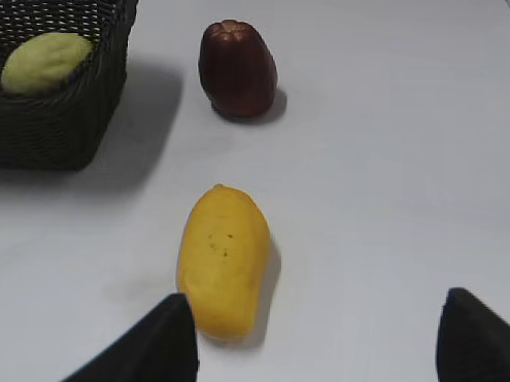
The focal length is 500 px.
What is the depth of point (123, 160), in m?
0.468
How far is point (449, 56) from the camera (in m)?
0.578
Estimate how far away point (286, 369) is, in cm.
34.7
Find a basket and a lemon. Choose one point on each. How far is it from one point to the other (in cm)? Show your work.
Basket: pixel (66, 134), depth ~ 40.9 cm
Lemon: pixel (44, 62), depth ~ 45.0 cm
Gap across the image ~ 8.1 cm
Depth gap = 45.0 - 40.9 = 4.1 cm
Distance = sqrt(gap across the image**2 + depth gap**2) = sqrt(8.1**2 + 4.1**2) = 9.1 cm
